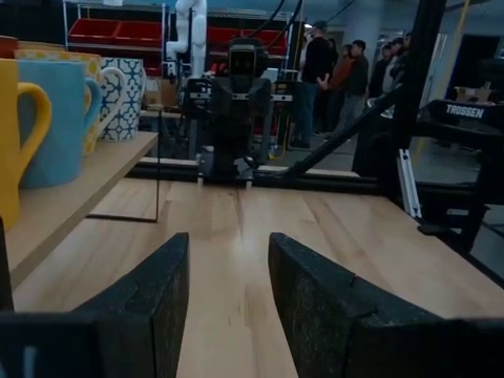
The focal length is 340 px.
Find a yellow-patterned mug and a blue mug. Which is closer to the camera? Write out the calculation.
Yellow-patterned mug: pixel (95, 72), depth ≈ 34.7 cm
Blue mug: pixel (53, 169), depth ≈ 27.3 cm
Compare the depths: 27.3 < 34.7
Answer: blue mug
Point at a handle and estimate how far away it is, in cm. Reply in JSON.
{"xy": [27, 88], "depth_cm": 22.3}
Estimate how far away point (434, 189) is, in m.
0.759
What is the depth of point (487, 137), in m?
0.761
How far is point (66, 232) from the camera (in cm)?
22.5
